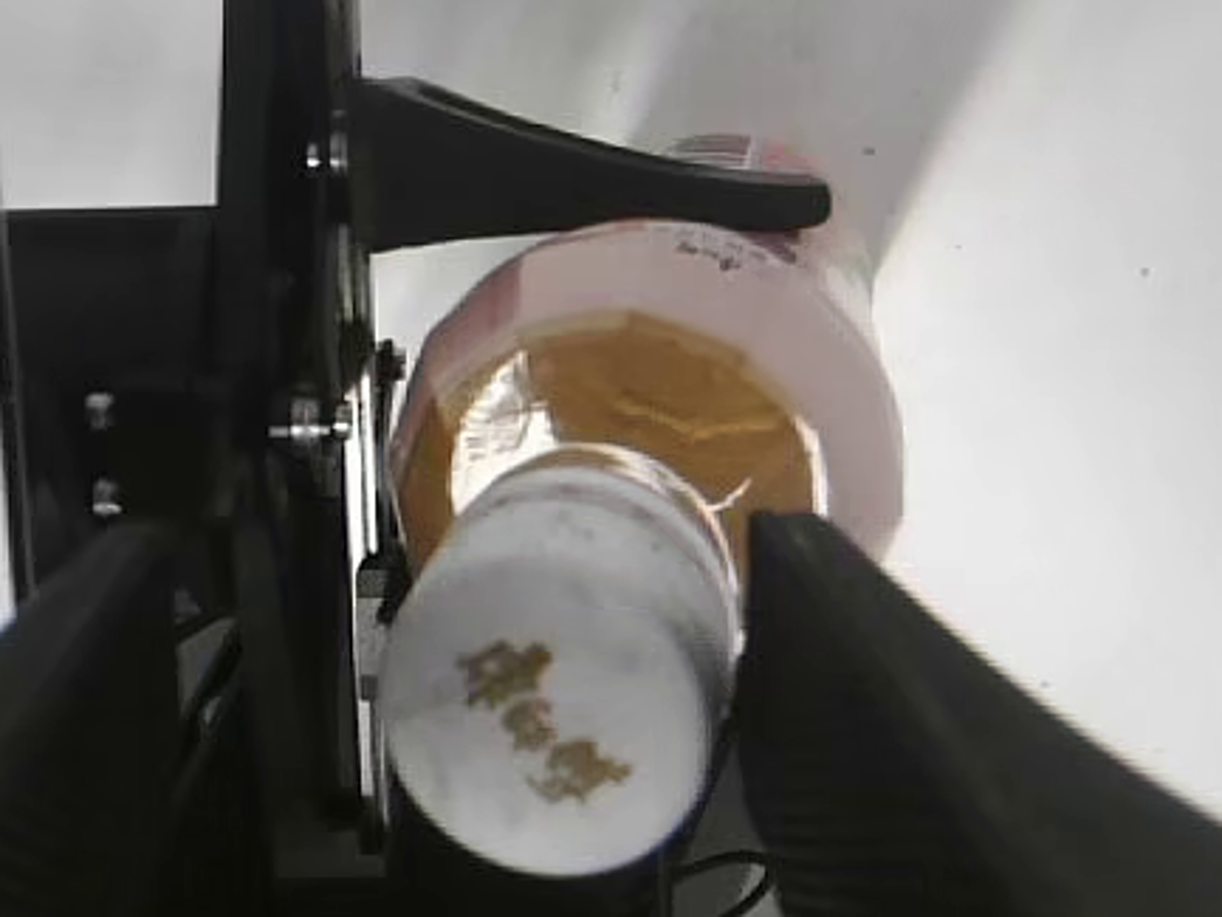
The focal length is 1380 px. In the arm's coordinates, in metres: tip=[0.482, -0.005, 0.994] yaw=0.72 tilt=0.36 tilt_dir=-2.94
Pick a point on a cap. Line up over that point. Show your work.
Cap: at (560, 703)
Going straight down, the gripper lands at: (461, 619)
Gap right in the image ≈ 0.010 m
Gap up in the image ≈ -0.004 m
Image right, in the arm's axes = (cos(yaw), sin(yaw)) = (cos(0.72), sin(0.72)) = (0.752, 0.659)
Image up, in the arm's axes = (-sin(yaw), cos(yaw)) = (-0.659, 0.752)
Move = gap right × image right + gap up × image up = 0.010 × (0.752, 0.659) + (-0.004) × (-0.659, 0.752) = (0.010, 0.004) m
Goal = tip + move = (0.482, -0.005) + (0.010, 0.004) = (0.492, -0.001) m
Length of the move = √(0.010² + 0.004²) = 0.011 m
Lined up before the move (within 0.02 m)? 0.011 < 0.02, so yes
